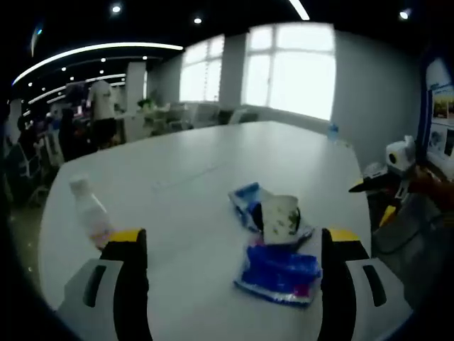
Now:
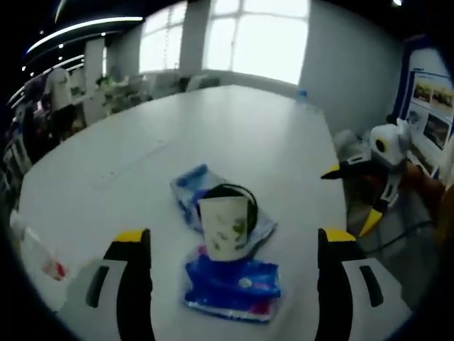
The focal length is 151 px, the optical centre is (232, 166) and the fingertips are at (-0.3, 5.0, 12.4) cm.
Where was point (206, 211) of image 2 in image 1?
[269, 204]
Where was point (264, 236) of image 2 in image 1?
[305, 235]
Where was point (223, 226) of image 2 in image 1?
[281, 216]
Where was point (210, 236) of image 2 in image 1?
[271, 224]
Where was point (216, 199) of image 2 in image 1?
[276, 197]
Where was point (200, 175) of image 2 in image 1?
[253, 191]
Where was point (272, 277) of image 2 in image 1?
[311, 265]
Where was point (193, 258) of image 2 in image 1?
[251, 246]
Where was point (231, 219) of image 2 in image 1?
[287, 211]
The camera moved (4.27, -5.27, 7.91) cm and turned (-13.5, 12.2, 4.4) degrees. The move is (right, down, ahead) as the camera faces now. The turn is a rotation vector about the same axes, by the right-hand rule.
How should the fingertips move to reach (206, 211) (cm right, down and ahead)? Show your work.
Match in image 1: (269, 204)
Lens distortion: small
Without the rotation = (269, 204) rotated by (13.5, -12.2, -4.4) degrees = (237, 165)
Shift in y = 165 - 211 = -46 px
Pixels from centre = 165 - 166 = -1 px
Depth = (focal length * move down - pixels from centre * move ahead) / shift = (151 * (-5.27) - (-1) * 7.91) / (-46) = (-795.77 - (-7.91)) / (-46) = -787.86 / (-46) = 17.1 cm
Right of the camera ~ -3.1 cm
Down from the camera ~ 5.2 cm
Offset = (right, down, depth) - fingertips = (-3.1, 5.2, 17.1) - (-0.3, 5.0, 12.4) = (-2.8, 0.2, 4.7) cm
Is that point where the fingertips would close? no
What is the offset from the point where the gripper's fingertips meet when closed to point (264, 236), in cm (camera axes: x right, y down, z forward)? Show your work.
Match in image 1: (305, 235)
Lens distortion: too large to triangulate
Estimated depth ~ 22.8 cm
Right of the camera ~ 5.2 cm
Down from the camera ~ 11.5 cm
Offset = (right, down, depth) - fingertips = (5.2, 11.5, 22.8) - (-0.3, 5.0, 12.4) = (5.5, 6.5, 10.4) cm
Is that point where the fingertips would close? no
